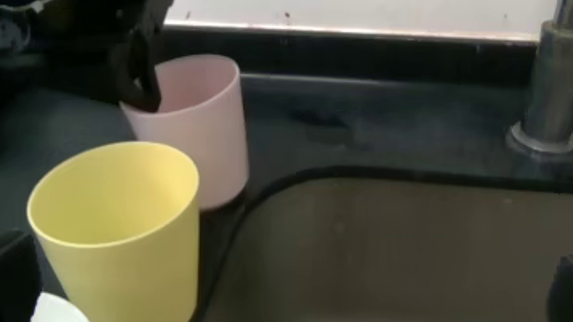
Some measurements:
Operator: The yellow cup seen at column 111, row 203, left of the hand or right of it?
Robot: The answer is left.
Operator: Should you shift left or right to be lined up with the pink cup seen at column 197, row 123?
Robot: Easy: left.
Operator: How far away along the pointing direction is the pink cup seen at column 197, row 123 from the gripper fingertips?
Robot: Still 18.8 cm.
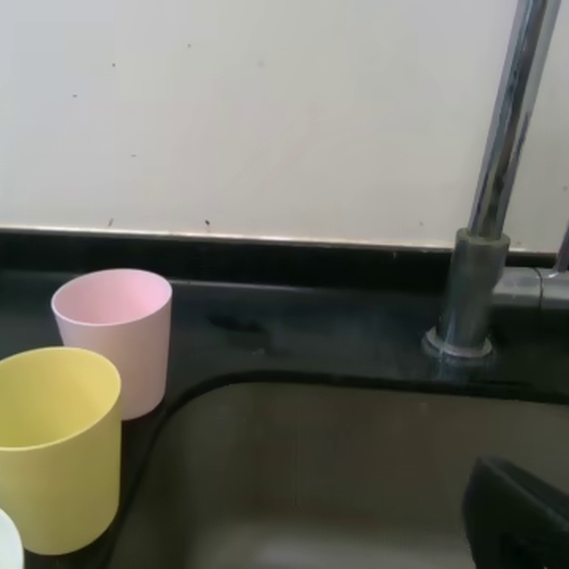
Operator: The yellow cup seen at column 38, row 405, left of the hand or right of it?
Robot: The answer is left.
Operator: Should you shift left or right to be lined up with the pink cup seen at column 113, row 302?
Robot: Easy: left.
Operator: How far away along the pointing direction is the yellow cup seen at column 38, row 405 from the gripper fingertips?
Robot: Still 14.5 cm.
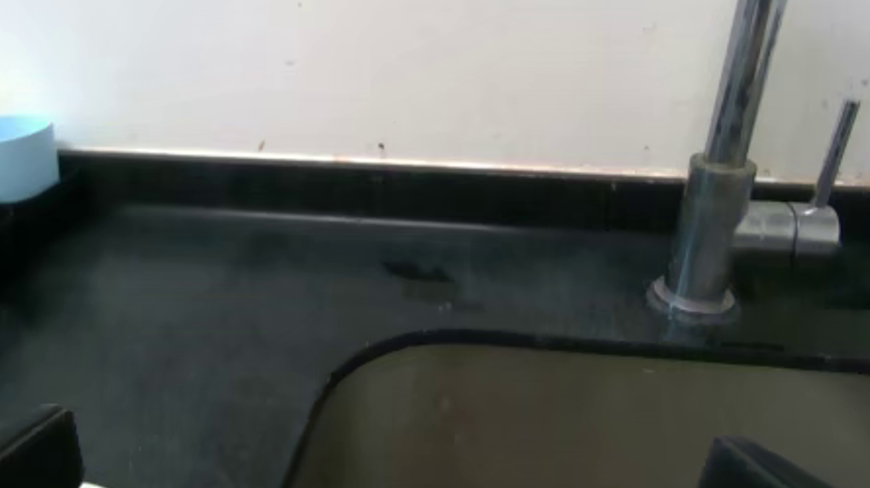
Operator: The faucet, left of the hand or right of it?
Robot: The answer is right.
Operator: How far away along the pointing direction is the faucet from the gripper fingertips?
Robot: Still 27.5 cm.
